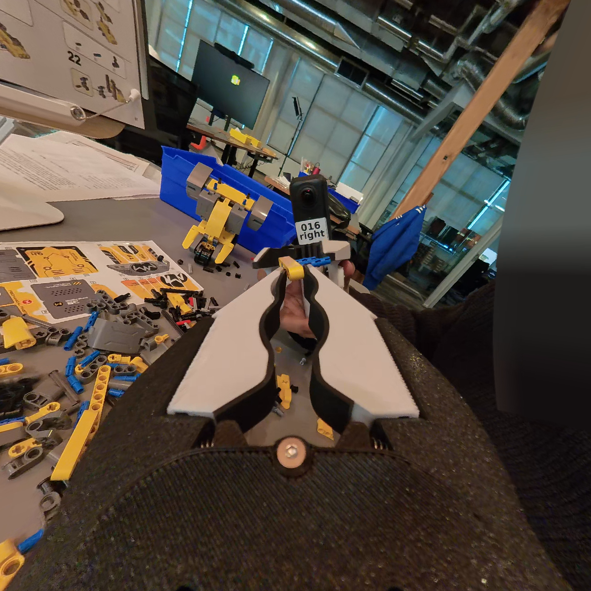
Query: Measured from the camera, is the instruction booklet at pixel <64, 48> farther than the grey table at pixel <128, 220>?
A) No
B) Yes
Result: A
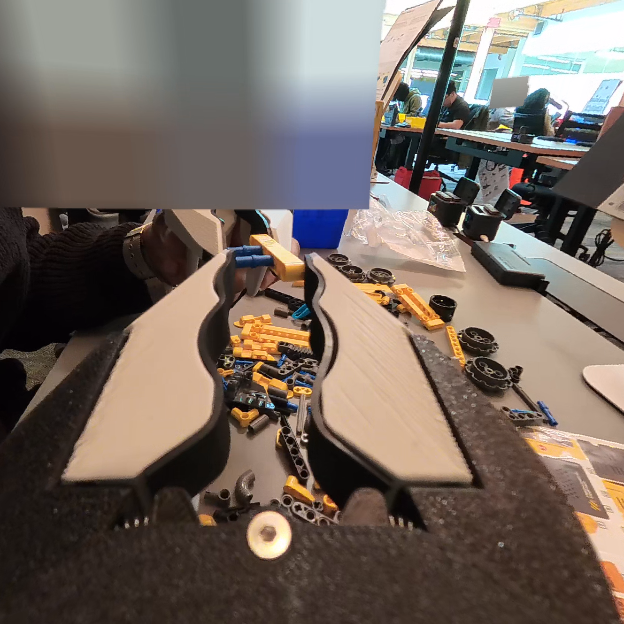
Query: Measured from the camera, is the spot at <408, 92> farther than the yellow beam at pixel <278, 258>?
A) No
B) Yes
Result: B
